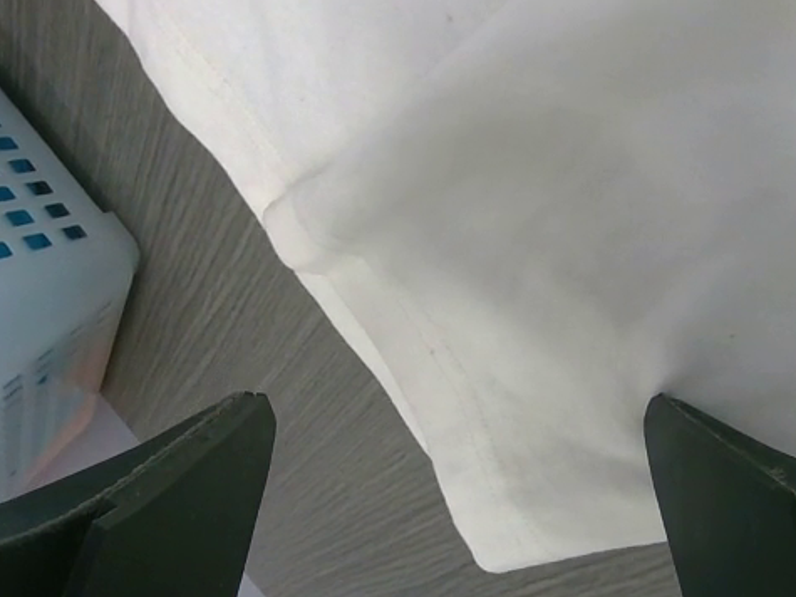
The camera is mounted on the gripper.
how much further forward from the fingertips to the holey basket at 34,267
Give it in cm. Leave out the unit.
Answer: 7.6
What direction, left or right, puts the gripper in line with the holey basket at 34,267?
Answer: left
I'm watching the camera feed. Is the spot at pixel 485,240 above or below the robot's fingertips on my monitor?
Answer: above
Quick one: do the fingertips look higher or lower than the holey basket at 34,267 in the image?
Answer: lower
